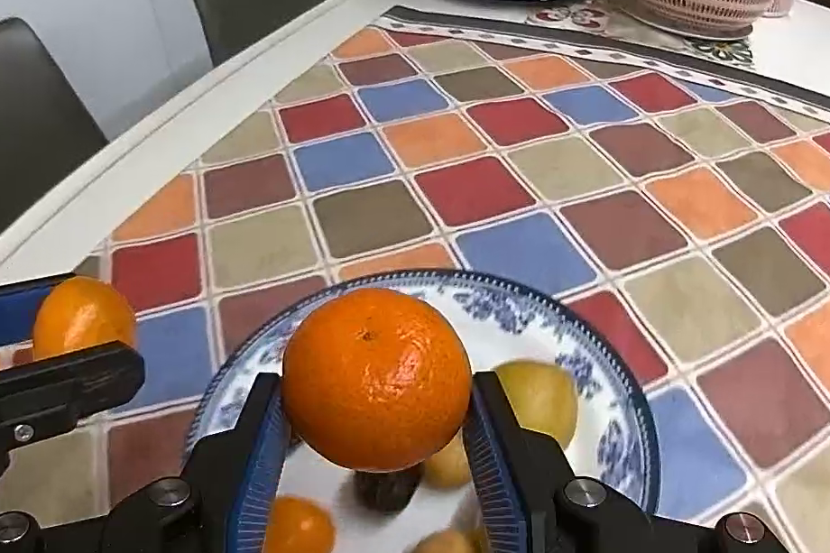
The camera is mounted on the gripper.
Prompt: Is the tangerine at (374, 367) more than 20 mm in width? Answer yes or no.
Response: yes

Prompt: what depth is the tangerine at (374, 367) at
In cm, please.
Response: Somewhere near 10 cm.

